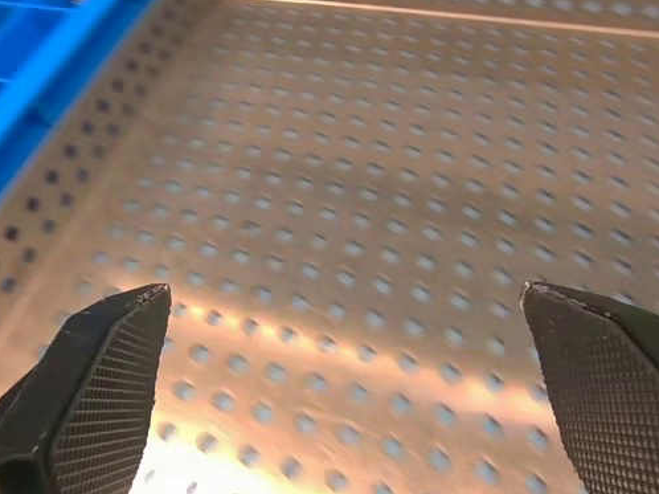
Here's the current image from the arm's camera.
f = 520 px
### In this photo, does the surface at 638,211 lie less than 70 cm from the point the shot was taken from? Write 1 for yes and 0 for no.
1

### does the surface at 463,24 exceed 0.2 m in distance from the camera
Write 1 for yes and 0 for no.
1

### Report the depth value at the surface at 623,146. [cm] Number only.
28.6

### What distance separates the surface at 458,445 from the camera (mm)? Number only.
198

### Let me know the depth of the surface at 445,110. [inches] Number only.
11.9

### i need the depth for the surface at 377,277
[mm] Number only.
239

